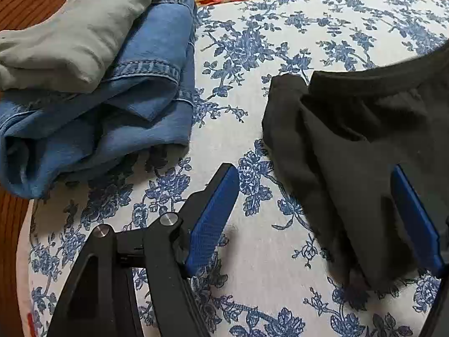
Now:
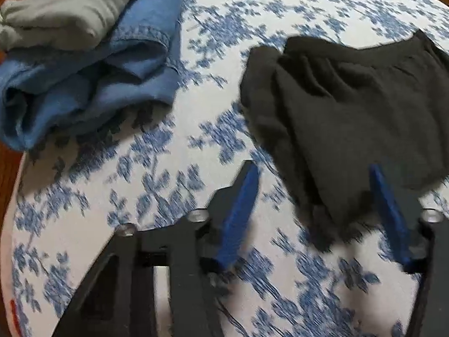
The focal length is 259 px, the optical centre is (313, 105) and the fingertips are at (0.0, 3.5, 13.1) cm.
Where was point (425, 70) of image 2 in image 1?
out of view
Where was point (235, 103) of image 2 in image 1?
[258, 142]
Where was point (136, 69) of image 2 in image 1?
[143, 110]
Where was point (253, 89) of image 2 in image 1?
[276, 126]
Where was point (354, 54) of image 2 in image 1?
[386, 82]
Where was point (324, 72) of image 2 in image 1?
[355, 112]
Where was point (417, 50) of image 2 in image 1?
out of view
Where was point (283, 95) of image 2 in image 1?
[311, 140]
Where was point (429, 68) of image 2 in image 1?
out of view
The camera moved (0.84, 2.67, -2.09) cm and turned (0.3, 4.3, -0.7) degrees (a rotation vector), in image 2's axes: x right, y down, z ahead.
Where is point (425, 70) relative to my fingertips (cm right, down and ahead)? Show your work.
In image 1: out of view, so can't triangulate
Depth ≈ 23.4 cm
Right of the camera ≈ 10.9 cm
Down from the camera ≈ -3.4 cm
Offset = (right, down, depth) − fingertips = (10.9, -3.4, 23.4) − (0.0, 3.5, 13.1) = (10.9, -6.9, 10.3) cm
Between the fingers? no
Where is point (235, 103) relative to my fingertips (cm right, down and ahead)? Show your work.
In image 1: (258, 142)
Lens distortion: small
Corrected for the turn = (258, 142) rotated by (-0.3, -4.3, 0.7) degrees = (237, 143)
Shift in y = 143 − 103 = 40 px
Pixels from centre = 143 − 105 = 38 px
Depth = (focal length × move down − pixels from centre × move ahead) ÷ shift = (259 × 2.67 − 38 × (-2.09)) ÷ 40 = (691.53 − (-79.42)) ÷ 40 = 770.95 ÷ 40 = 19.3 cm
Right of the camera ≈ -6.0 cm
Down from the camera ≈ -0.1 cm
Offset = (right, down, depth) − fingertips = (-6.0, -0.1, 19.3) − (0.0, 3.5, 13.1) = (-6.0, -3.6, 6.2) cm
Between the fingers? no
